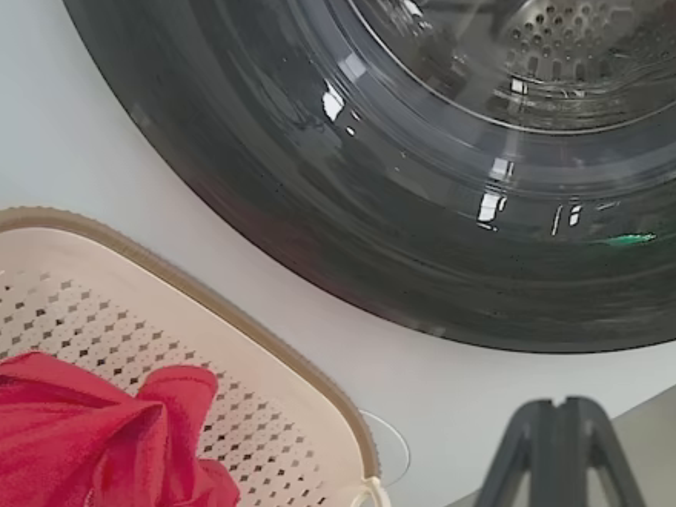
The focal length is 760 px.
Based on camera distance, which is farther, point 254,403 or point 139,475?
point 254,403

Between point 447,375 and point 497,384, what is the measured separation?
1.44 inches

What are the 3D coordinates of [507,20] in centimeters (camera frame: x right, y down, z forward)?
(9.8, -13.8, 44.3)

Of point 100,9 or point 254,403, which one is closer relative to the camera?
point 100,9

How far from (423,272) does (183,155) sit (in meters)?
0.146

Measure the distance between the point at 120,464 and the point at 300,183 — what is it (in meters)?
0.171

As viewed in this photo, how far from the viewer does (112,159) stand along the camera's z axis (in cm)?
51.7

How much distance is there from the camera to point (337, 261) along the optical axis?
18.38 inches

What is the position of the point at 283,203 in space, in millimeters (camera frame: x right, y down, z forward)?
(-28, -28, 460)

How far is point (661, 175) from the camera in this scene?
42.7 cm

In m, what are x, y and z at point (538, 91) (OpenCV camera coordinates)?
(0.120, -0.100, 0.455)

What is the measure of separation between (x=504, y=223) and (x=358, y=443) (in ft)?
0.673

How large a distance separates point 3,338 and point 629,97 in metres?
0.404

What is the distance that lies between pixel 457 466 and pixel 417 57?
325 mm

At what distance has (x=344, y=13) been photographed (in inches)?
18.03

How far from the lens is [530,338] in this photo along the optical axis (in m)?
0.460

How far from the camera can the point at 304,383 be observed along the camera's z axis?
56.9 cm

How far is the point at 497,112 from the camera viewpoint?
0.467 meters

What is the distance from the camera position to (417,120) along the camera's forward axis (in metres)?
0.476

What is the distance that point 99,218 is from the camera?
545 mm
